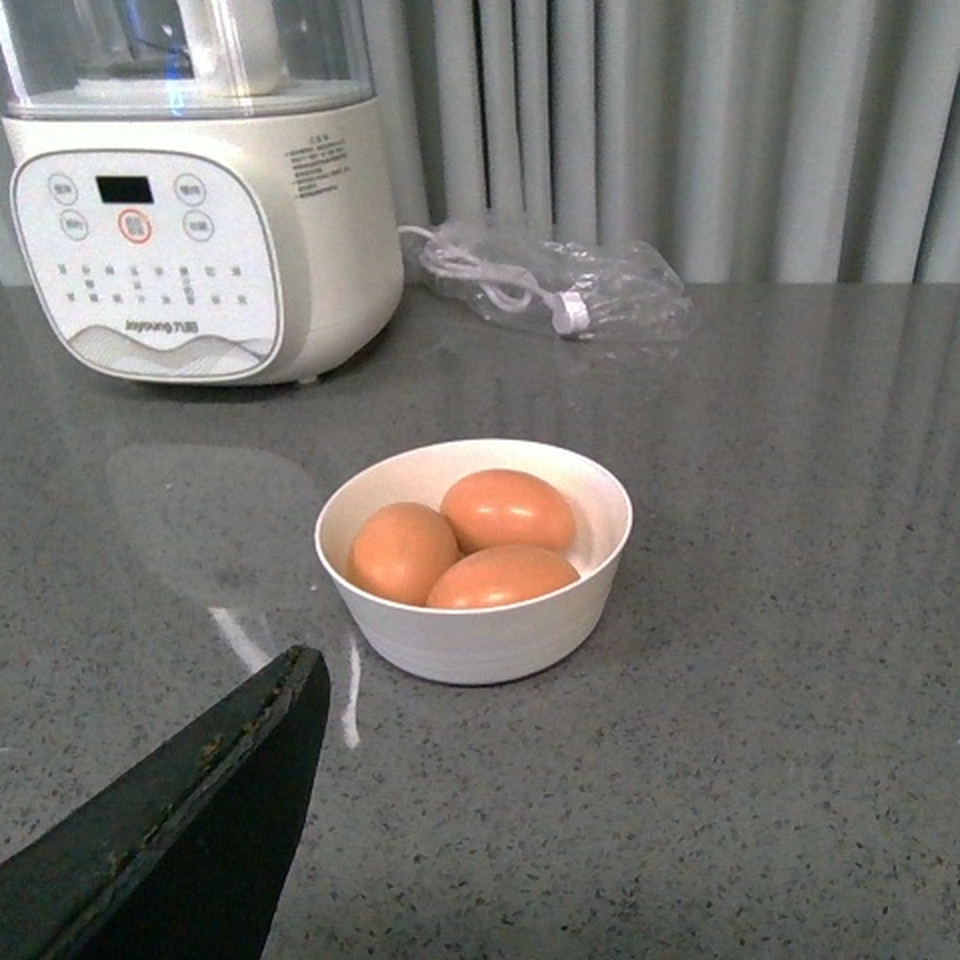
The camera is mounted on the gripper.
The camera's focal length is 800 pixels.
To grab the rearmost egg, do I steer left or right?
left
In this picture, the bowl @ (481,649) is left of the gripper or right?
left
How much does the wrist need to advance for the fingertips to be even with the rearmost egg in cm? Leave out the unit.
19.6
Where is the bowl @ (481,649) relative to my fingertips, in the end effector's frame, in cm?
3.9 to the left / 11.0 down / 12.9 forward
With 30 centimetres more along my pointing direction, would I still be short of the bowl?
No
